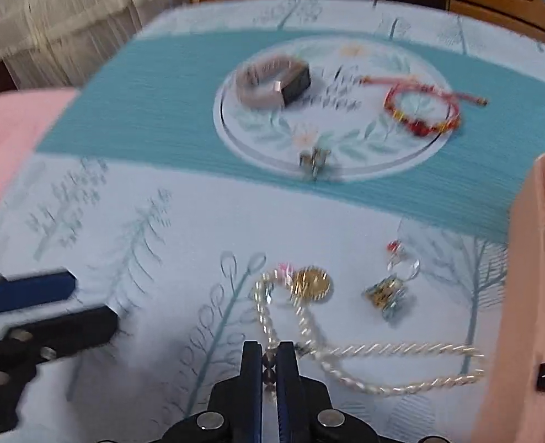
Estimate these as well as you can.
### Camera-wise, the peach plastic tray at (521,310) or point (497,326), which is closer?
The peach plastic tray at (521,310)

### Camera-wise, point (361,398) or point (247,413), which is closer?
Point (247,413)

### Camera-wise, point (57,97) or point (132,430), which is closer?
Point (132,430)

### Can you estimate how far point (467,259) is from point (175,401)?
0.184 m

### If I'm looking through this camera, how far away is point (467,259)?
0.173 m

